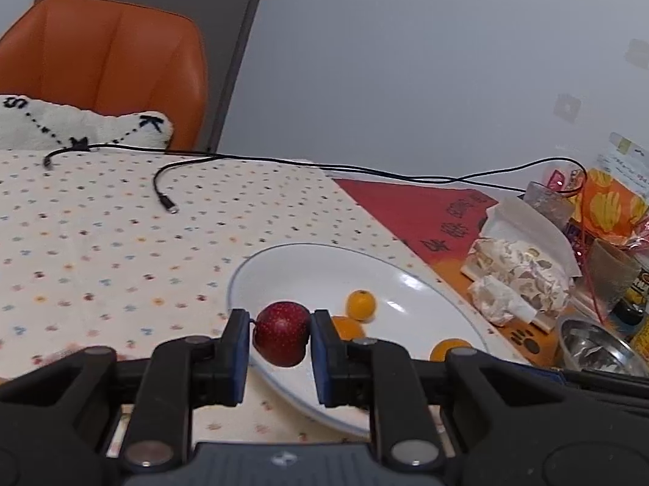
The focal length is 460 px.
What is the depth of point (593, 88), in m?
0.717
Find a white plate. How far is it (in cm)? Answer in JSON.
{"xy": [311, 274], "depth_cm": 37.3}
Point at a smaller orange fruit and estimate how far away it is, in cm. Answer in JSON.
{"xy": [363, 305], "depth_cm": 35.5}
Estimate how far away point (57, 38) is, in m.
0.785
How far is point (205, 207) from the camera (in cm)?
47.4
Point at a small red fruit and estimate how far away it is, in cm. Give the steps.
Location: (281, 332)
Opposite edges: (276, 365), (285, 301)
Span in the image = √((285 − 276)² + (365 − 301)²) = 65 px
Physical span ≈ 2.2 cm
Depth = focal length × physical span ÷ span in the image = 460 × 2.2 ÷ 65 = 15.6 cm
